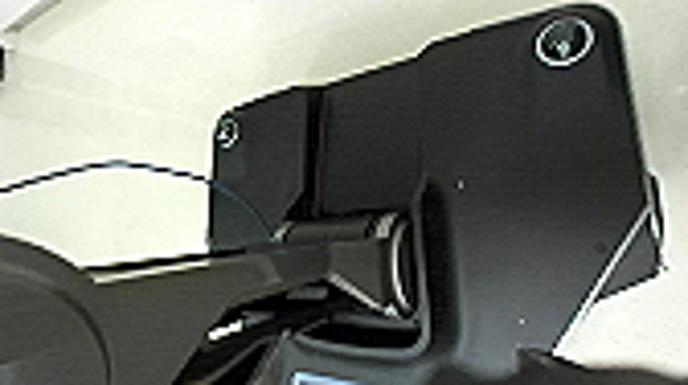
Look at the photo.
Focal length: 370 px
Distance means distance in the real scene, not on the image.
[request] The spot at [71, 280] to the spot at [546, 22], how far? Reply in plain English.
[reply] The vector from the spot at [71, 280] to the spot at [546, 22] has a length of 49.0cm.
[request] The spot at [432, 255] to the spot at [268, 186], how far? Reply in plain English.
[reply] The vector from the spot at [432, 255] to the spot at [268, 186] has a length of 30.4cm.
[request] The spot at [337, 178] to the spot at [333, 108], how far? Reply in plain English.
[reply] The vector from the spot at [337, 178] to the spot at [333, 108] has a length of 12.5cm.
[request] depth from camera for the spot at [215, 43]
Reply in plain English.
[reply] The spot at [215, 43] lies at roughly 110.3cm from the camera.
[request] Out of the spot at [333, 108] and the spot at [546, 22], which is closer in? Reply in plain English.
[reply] From the camera's viewpoint, the closer of the spot at [333, 108] and the spot at [546, 22] is the spot at [546, 22].
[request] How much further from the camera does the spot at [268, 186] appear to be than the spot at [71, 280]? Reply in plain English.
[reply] How much farther the spot at [268, 186] is than the spot at [71, 280] from the camera: 46.1cm.
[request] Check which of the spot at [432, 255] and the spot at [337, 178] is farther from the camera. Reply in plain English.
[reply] Depth comparison of the spot at [432, 255] and the spot at [337, 178]: the farther is the spot at [337, 178].
